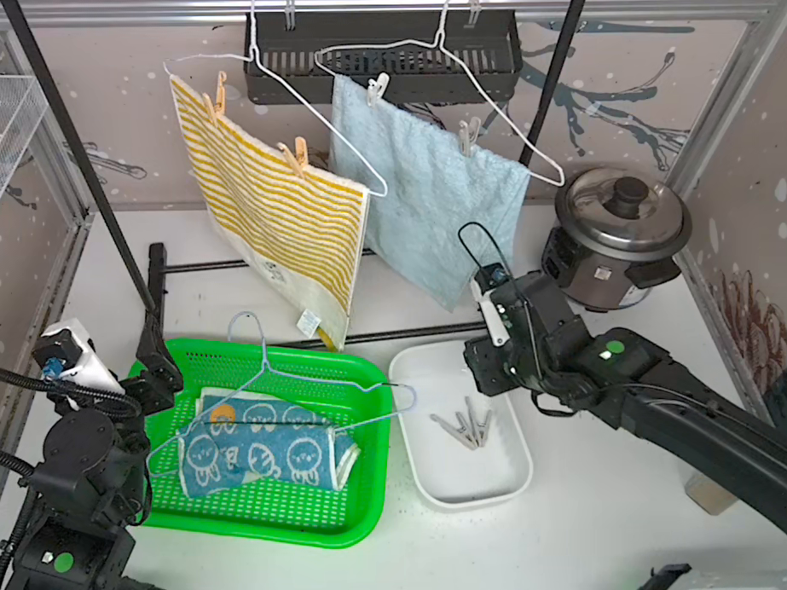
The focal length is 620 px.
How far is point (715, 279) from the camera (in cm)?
113.1
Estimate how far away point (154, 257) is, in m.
1.14
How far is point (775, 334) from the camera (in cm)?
96.3
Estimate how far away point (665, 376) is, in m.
0.54
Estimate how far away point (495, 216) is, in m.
0.82
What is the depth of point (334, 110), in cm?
90.2
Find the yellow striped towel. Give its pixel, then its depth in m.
(301, 226), 0.857 m
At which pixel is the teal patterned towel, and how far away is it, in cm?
(234, 439), 88.0 cm
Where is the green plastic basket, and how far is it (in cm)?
(350, 379), 91.3 cm
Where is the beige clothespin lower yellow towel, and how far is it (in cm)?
(298, 159), 75.0 cm
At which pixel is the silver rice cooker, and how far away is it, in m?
(616, 234), 0.945 m
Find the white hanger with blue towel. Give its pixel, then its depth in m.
(437, 42), 0.724 m
